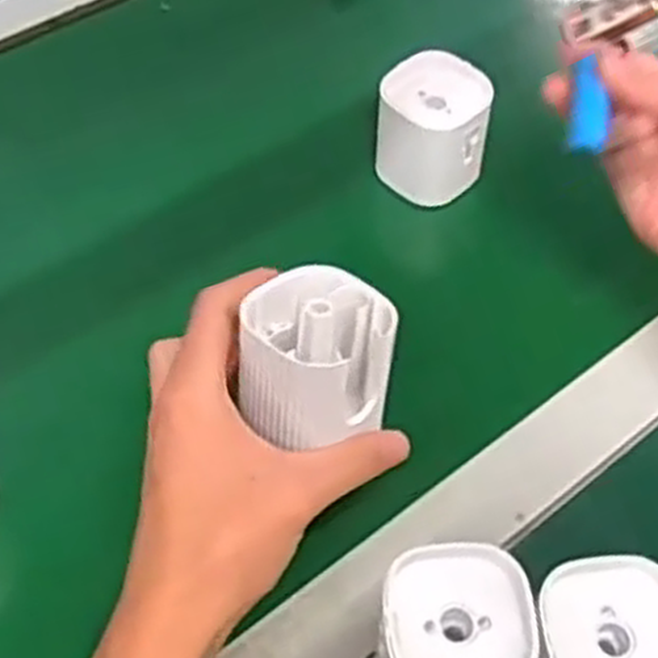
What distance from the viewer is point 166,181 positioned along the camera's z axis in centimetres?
69.1

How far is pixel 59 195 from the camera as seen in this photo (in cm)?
66.8

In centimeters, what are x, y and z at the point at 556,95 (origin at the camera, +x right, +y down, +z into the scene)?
(9.5, -9.8, 40.7)

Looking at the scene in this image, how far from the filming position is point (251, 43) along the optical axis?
695 mm

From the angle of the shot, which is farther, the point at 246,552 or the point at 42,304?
the point at 42,304

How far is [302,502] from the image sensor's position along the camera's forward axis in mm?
377

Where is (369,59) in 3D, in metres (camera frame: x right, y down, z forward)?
(0.030, -0.198, 0.715)

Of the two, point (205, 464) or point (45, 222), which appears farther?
point (45, 222)

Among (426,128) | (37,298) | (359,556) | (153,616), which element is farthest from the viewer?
(37,298)

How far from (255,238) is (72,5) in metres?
0.202

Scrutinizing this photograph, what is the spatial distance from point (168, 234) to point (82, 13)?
161mm

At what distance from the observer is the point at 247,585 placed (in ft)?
1.185

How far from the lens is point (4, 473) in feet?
2.075

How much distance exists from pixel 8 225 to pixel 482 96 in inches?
12.80

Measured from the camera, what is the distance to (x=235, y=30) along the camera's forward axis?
2.269 feet

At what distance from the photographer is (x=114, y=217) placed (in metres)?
0.681

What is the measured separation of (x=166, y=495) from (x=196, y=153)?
1.240 ft

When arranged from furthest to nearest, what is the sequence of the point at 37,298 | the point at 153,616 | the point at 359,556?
the point at 37,298, the point at 359,556, the point at 153,616

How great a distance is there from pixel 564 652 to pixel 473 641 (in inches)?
1.32

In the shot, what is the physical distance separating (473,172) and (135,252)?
0.254 metres

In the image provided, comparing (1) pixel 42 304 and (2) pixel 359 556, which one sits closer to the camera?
(2) pixel 359 556

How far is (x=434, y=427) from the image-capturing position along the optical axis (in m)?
0.667

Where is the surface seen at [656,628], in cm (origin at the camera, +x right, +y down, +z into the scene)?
(12.0, 10.9, 36.5)
